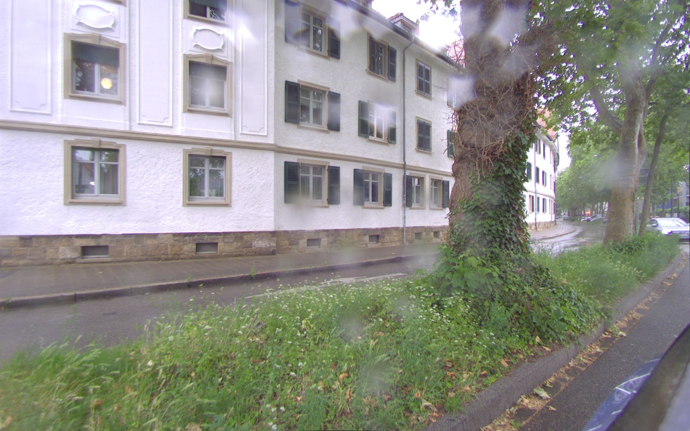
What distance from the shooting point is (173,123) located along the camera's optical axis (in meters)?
11.5

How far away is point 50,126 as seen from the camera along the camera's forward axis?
33.2 ft

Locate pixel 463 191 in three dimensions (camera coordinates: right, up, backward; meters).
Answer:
(1.71, 0.27, -4.98)

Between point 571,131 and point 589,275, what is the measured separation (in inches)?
642

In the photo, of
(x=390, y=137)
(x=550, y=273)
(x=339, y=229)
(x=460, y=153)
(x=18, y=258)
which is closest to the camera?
(x=460, y=153)

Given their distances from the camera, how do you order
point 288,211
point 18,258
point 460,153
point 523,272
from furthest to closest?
point 288,211
point 18,258
point 523,272
point 460,153

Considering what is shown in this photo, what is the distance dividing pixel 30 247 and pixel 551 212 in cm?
4551

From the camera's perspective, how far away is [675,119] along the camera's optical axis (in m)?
14.6

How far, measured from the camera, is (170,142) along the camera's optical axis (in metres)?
11.5

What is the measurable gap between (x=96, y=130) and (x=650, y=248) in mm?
14926

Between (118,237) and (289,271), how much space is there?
17.8 ft

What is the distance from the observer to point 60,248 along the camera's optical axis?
10200mm

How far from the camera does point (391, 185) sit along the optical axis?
1699 cm

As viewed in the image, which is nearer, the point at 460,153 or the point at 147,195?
the point at 460,153

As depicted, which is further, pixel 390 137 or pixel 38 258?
pixel 390 137

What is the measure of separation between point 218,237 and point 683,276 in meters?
12.9

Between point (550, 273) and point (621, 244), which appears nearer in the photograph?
point (550, 273)

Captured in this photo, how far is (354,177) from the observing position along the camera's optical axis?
607 inches

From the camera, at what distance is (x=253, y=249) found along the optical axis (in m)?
12.4

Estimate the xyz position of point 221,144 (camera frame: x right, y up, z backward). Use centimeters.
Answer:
(-401, 217, -1204)

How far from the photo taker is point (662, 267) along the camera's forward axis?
27.6 ft

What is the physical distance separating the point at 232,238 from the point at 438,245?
29.8 feet

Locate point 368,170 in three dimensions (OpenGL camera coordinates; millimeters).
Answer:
(1298, 1809, -16236)
